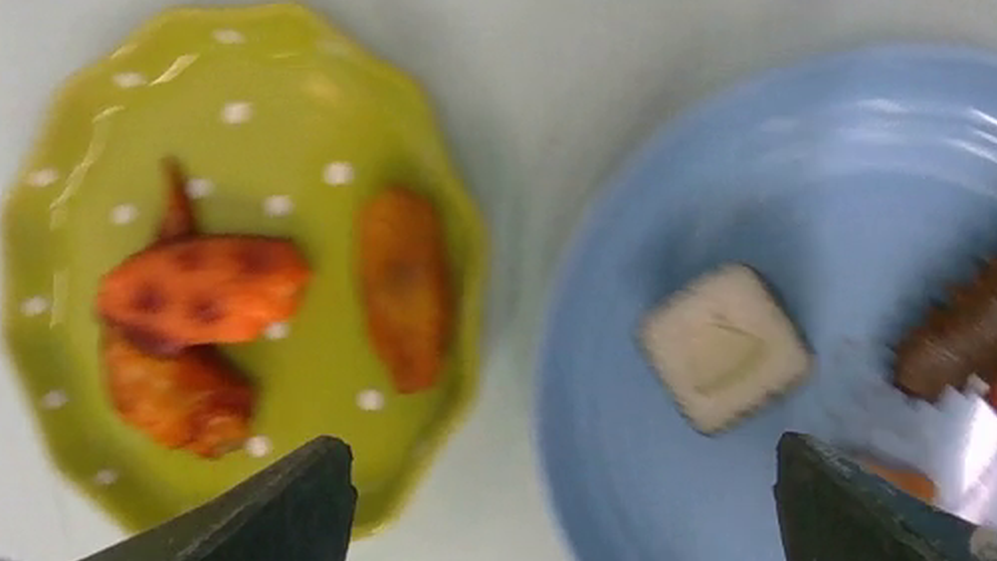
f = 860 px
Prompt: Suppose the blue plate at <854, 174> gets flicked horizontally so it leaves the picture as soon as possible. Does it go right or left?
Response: Right

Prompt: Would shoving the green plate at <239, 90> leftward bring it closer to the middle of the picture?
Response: No

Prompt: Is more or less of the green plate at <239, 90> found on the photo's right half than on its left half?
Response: Less

